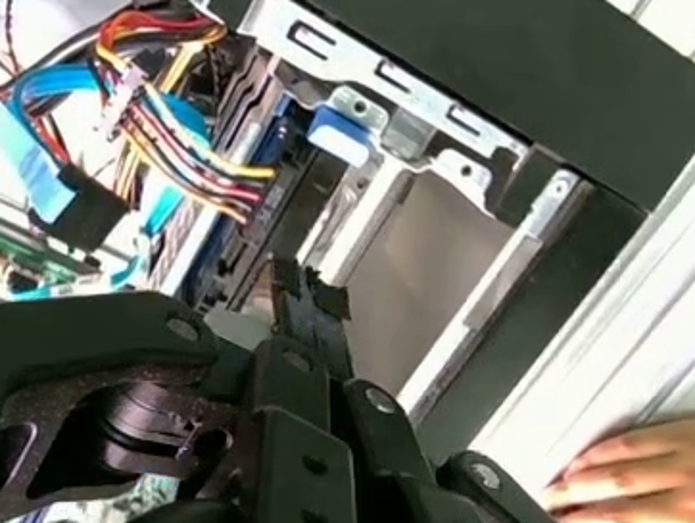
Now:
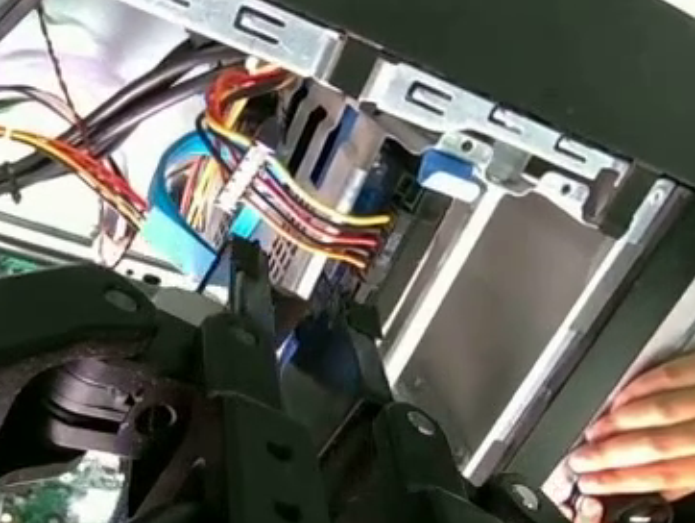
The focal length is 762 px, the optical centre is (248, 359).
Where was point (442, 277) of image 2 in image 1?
[336, 248]
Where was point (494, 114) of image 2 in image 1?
[381, 68]
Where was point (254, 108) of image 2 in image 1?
[197, 85]
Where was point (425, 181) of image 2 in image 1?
[312, 136]
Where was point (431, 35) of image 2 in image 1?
out of view
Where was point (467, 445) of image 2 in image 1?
hidden
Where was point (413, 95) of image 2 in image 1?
[296, 34]
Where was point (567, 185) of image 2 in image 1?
[467, 166]
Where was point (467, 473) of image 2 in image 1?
hidden
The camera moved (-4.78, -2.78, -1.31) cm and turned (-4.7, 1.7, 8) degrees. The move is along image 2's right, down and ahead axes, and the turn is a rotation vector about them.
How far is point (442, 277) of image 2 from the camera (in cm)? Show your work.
Match in image 1: (336, 248)
Lens distortion: small
Without the rotation = (336, 248) rotated by (4.7, -1.7, -8) degrees = (294, 174)
Shift in x = 294 − 442 = -148 px
Pixels from centre = 294 − 248 = 46 px
Depth = (focal length × move right − pixels from centre × move ahead) ÷ shift = (762 × (-4.78) − 46 × (-1.31)) ÷ (-148) = (-3642.36 − (-60.26)) ÷ (-148) = -3582.1 ÷ (-148) = 24.2 cm
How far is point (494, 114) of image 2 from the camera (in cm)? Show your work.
Match in image 1: (381, 68)
Lens distortion: small
Without the rotation = (381, 68) rotated by (4.7, -1.7, -8) degrees = (315, -19)
Shift in x = 315 − 494 = -179 px
Pixels from centre = 315 − 248 = 67 px
Depth = (focal length × move right − pixels from centre × move ahead) ÷ shift = (762 × (-4.78) − 67 × (-1.31)) ÷ (-179) = (-3642.36 − (-87.77)) ÷ (-179) = -3554.59 ÷ (-179) = 19.9 cm
